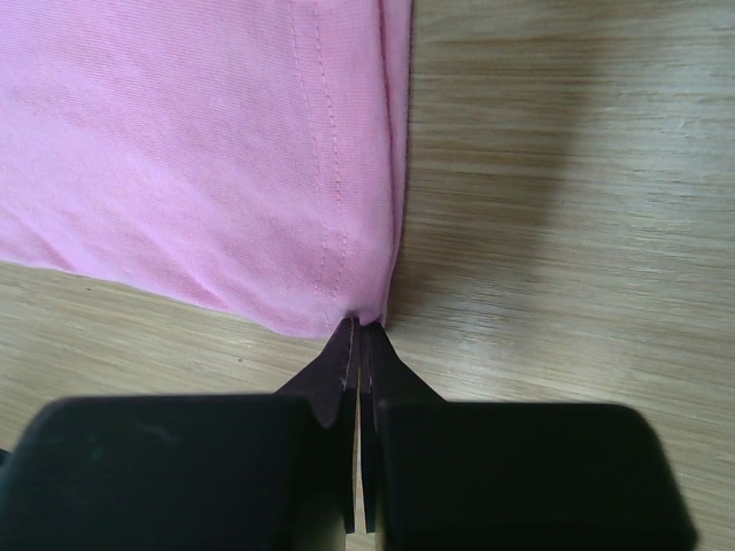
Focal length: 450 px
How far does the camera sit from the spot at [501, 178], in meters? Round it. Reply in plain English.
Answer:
The z-distance from the camera to the spot at [501, 178] is 0.11 m.
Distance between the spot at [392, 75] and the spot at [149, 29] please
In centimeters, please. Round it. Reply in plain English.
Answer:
Taking depth into account, the spot at [392, 75] and the spot at [149, 29] are 7 cm apart.
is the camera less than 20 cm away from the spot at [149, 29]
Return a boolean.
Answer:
True
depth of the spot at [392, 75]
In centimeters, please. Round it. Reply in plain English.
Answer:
The distance between the lens and the spot at [392, 75] is 10 cm.
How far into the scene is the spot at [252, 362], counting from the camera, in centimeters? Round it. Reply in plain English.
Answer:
The range from the camera to the spot at [252, 362] is 20 cm.
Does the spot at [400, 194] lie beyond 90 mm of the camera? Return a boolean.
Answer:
True
